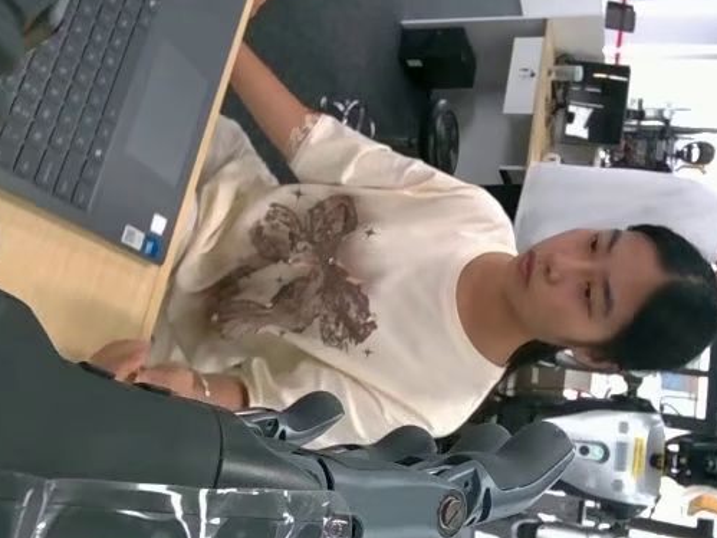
> Does the surface at (x=443, y=361) fall at a range of less than 4 ft from the camera?
Yep.
> Camera distance of the surface at (x=591, y=528)? A rough figure will do. Tell me briefly.
Approximately 6 ft.
> How far from the camera would you say the surface at (x=594, y=308) is? A rough figure will do. Tell me briefly.
About 2 ft.
> How far back is the surface at (x=436, y=42) relative to the surface at (x=599, y=475), as seen by the camera? A rough figure will do. Tell me briefly.
Something like 4 ft.
> Give the depth of the surface at (x=319, y=314) relative to the camera. A rough figure will do. Answer in a sentence.
That's 3 ft.
